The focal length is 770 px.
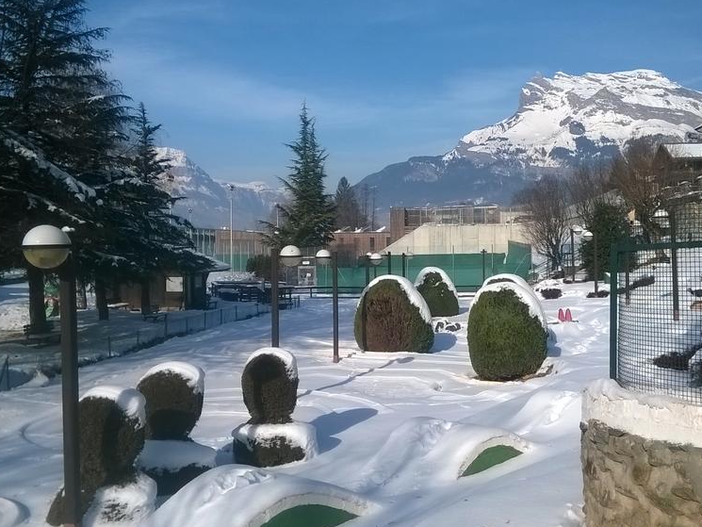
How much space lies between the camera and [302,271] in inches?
2545

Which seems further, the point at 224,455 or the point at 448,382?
the point at 448,382

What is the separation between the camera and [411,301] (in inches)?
817

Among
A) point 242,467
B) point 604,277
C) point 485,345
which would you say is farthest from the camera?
point 604,277

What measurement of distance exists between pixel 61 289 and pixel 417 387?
10.5 metres

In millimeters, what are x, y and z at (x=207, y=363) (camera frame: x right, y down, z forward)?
(-3683, 2575, 20049)

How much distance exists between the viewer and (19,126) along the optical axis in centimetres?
2428

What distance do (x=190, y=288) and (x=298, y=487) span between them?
3449 cm

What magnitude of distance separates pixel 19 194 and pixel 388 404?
14.6 metres

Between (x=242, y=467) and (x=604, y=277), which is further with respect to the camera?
(x=604, y=277)

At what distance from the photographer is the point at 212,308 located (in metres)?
41.4

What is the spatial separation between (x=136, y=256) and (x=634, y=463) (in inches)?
1044

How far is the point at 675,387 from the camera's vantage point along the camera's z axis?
5.67 m

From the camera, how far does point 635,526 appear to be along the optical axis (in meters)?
5.42

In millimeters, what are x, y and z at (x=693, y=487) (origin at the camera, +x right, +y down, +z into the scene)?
(2263, 1484, 5015)

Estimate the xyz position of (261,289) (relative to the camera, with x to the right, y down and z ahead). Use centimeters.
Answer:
(-545, 161, 4738)

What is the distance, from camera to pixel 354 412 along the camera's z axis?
14.1 m

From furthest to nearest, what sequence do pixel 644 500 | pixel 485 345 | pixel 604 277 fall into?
pixel 604 277 → pixel 485 345 → pixel 644 500

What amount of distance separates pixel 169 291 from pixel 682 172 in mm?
30521

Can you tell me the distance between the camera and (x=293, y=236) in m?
59.8

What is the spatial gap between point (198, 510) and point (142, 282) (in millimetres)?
24918

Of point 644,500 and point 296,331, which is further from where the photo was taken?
point 296,331

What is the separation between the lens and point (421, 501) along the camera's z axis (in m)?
8.48
